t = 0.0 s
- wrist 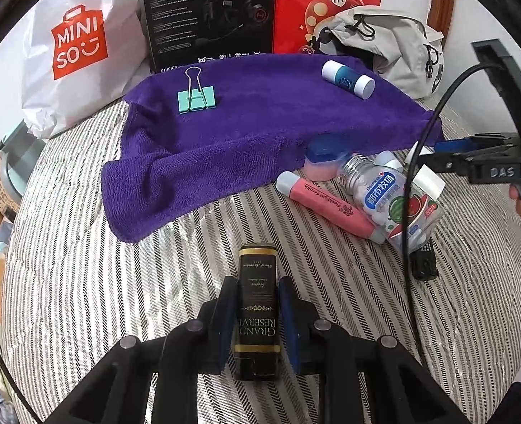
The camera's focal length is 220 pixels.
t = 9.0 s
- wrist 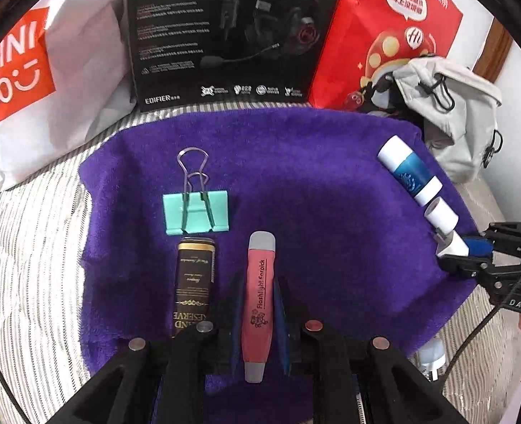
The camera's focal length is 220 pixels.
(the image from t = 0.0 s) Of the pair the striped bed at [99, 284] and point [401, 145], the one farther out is point [401, 145].
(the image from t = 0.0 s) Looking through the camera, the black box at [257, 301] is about 108 mm away.
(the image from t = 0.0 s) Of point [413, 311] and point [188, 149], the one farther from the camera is point [188, 149].
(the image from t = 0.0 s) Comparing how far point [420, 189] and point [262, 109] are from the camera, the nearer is point [420, 189].
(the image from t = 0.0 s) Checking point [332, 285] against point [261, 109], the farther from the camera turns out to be point [261, 109].
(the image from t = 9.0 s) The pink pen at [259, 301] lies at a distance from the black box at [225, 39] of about 234 mm.
